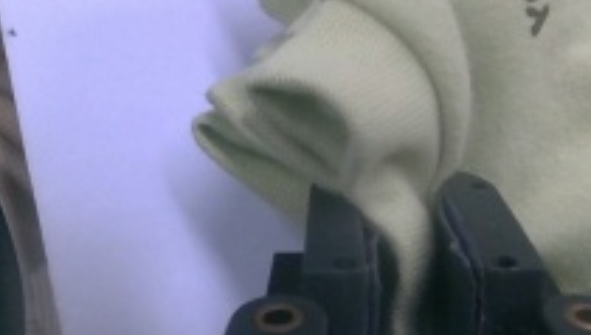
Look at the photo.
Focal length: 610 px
[INFO] the spot at pixel (111, 204) depth from viewpoint: 0.133 m
[INFO] depth at the spot at pixel (111, 18): 0.164 m
[INFO] measured depth of the spot at pixel (572, 159): 0.094 m
[INFO] the spot at pixel (111, 18) / the spot at pixel (350, 294) distance: 0.118 m
[INFO] the spot at pixel (350, 294) camera distance: 0.075 m
